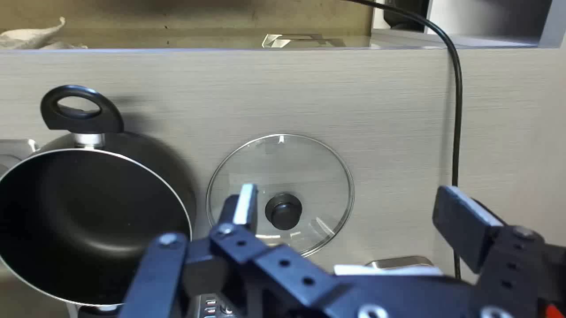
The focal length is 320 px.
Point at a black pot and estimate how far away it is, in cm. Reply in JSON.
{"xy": [97, 193], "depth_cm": 50.6}
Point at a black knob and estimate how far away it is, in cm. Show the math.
Location: (284, 206)
Opposite edges: (271, 198), (297, 223)
Apparent size = √((297 - 271)² + (223 - 198)²) = 36 px
Actual size ≈ 5.6 cm
Distance = focal length · actual size / apparent size = 320 · 5.6 / 36 = 49.8 cm
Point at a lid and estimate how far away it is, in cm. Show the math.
Location: (297, 171)
Opposite edges: (219, 166), (349, 212)
Apparent size = √((349 - 219)² + (212 - 166)²) = 138 px
Actual size ≈ 24.0 cm
Distance = focal length · actual size / apparent size = 320 · 24.0 / 138 = 55.7 cm
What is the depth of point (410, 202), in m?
0.58
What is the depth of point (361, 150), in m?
0.53
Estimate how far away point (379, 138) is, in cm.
52.3
